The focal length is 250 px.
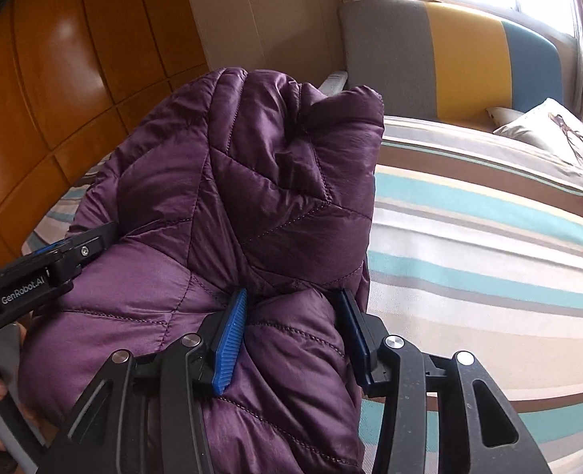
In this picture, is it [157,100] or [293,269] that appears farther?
[157,100]

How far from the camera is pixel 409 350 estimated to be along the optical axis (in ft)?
0.222

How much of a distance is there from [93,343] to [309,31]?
57.38 inches

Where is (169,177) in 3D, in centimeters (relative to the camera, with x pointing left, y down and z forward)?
(7.1, -3.4, 13.0)

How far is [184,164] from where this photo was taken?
0.131 m

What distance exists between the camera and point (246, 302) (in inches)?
4.42

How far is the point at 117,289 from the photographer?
93mm

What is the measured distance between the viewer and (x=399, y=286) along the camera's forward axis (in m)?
0.150

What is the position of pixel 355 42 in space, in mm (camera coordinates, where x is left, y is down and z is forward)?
(-256, -783, 745)

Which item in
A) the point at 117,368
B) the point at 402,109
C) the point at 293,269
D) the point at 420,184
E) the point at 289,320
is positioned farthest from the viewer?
the point at 402,109

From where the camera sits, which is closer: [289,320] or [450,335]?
[289,320]

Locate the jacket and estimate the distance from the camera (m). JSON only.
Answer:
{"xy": [235, 208], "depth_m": 0.121}

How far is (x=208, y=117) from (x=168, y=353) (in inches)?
5.21

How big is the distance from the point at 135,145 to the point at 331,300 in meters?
0.173

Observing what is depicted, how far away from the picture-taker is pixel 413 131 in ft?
0.987

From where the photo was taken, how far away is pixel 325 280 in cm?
10.8

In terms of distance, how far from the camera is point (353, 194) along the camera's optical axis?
0.111 meters

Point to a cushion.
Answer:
(551, 128)

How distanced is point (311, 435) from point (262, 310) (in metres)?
0.056
